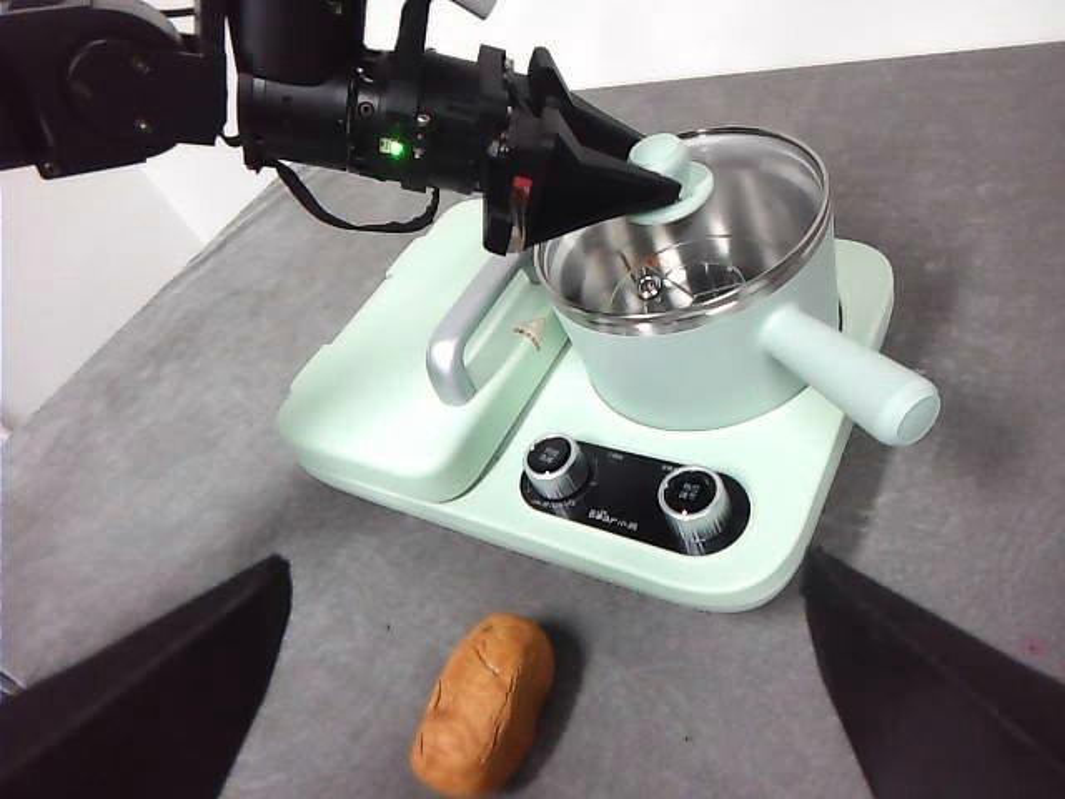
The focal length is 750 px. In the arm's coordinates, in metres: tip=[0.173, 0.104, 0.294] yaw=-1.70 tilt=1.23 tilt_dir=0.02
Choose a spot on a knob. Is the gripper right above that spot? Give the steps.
Knob: at (556, 465)
Spot straight below the gripper: below the picture
Error right in the picture ≈ -0.071 m
Error up in the picture ≈ 0.208 m
Picture right, in the arm's axes = (cos(yaw), sin(yaw)) = (cos(-1.70), sin(-1.70)) = (-0.129, -0.992)
Picture up, in the arm's axes = (-sin(yaw), cos(yaw)) = (0.992, -0.129)
Move = error right * picture right + error up * picture up = -0.071 * (-0.129, -0.992) + 0.208 * (0.992, -0.129) = (0.215, 0.044) m
New position = tip + move = (0.173, 0.104) + (0.215, 0.044) = (0.388, 0.148) m
Length of the move = sqrt(0.215^2 + 0.044^2) = 0.219 m
Lined up (within 0.02 m)? 0.219 >= 0.02, so no
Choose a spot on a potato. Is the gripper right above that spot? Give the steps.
Potato: at (475, 736)
Spot straight below the gripper: below the picture
Error right in the picture ≈ -0.130 m
Error up in the picture ≈ 0.085 m
Picture right, in the arm's axes = (cos(yaw), sin(yaw)) = (cos(-1.70), sin(-1.70)) = (-0.129, -0.992)
Picture up, in the arm's axes = (-sin(yaw), cos(yaw)) = (0.992, -0.129)
Move = error right * picture right + error up * picture up = -0.130 * (-0.129, -0.992) + 0.085 * (0.992, -0.129) = (0.101, 0.118) m
New position = tip + move = (0.173, 0.104) + (0.101, 0.118) = (0.274, 0.222) m
Length of the move = sqrt(0.101^2 + 0.118^2) = 0.155 m
Lined up (within 0.02 m)? 0.155 >= 0.02, so no
